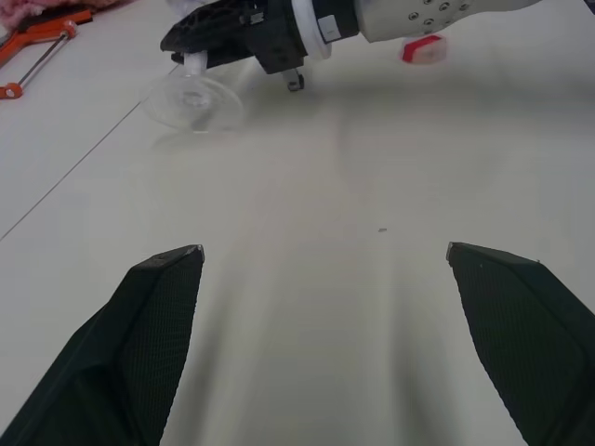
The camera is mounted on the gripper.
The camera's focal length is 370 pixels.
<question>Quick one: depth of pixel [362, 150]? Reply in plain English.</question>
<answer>Relative to the camera, pixel [362, 150] sits at a depth of 23.9 centimetres.</answer>
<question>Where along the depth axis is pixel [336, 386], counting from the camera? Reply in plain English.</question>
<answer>The picture puts pixel [336, 386] at a depth of 14.2 centimetres.</answer>
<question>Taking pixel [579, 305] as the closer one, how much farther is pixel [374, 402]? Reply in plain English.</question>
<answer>The distance from the camera to pixel [374, 402] minus the distance to pixel [579, 305] comes out to 7.2 centimetres.</answer>
